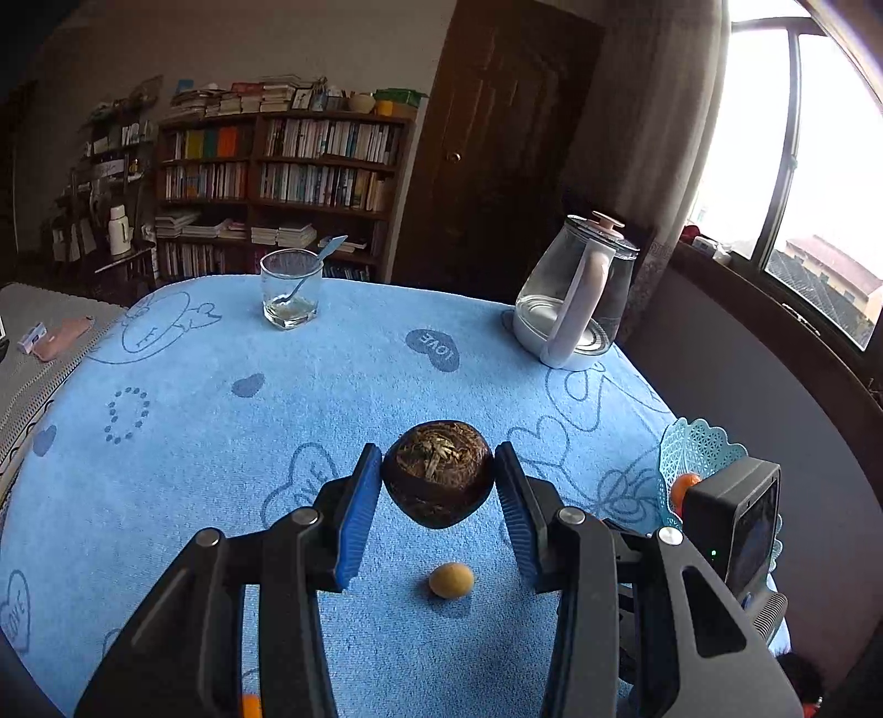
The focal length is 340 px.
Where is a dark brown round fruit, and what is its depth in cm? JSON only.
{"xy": [436, 474], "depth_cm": 11.0}
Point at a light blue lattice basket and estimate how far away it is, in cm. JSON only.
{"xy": [697, 447], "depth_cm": 31.6}
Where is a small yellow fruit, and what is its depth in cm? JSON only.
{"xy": [452, 579], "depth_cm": 17.9}
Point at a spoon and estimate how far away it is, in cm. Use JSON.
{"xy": [335, 243], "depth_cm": 31.4}
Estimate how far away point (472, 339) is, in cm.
43.7
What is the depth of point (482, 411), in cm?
33.1
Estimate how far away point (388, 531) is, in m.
0.215
